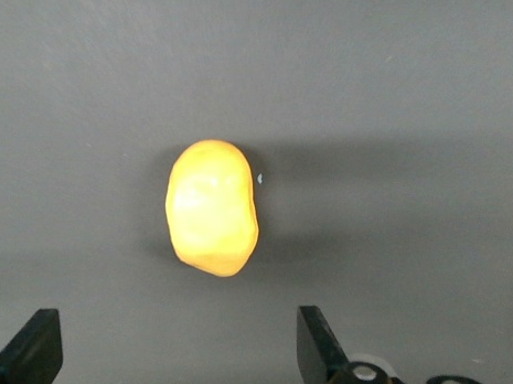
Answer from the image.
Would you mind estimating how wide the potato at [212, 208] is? 58 millimeters
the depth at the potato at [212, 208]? 267 millimeters
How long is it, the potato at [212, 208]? 90 millimeters
